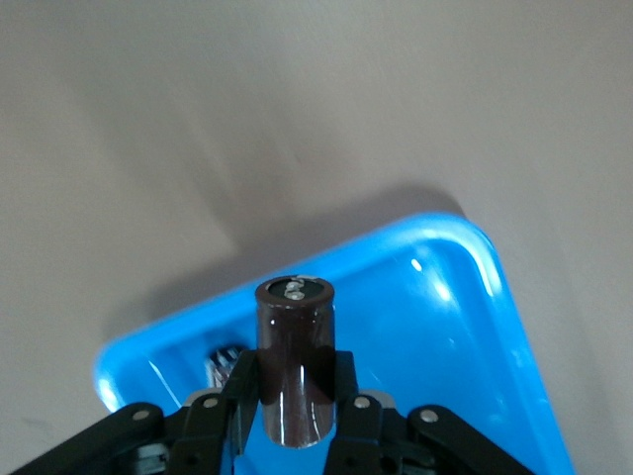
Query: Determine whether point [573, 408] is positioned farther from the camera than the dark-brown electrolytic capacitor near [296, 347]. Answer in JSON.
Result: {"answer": true}
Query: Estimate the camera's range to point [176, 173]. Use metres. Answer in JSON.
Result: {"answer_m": 0.234}
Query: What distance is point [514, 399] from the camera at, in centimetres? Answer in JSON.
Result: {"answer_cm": 23.5}
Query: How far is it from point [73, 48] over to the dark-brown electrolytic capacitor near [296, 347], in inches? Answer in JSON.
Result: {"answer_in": 8.4}
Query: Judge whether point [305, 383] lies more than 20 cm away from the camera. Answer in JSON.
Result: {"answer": false}
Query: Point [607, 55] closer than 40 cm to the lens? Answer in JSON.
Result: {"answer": true}
